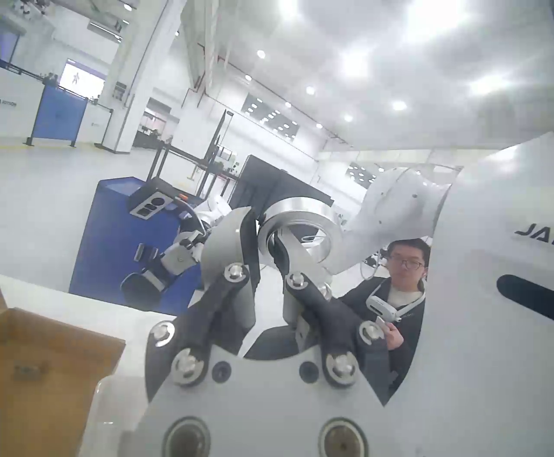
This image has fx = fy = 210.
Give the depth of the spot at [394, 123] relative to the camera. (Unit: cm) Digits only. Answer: 506.5
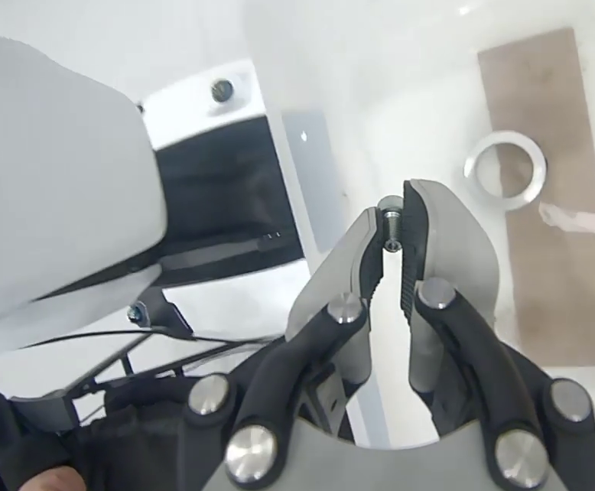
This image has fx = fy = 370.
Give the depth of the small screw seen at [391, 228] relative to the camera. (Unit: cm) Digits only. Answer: 12.0
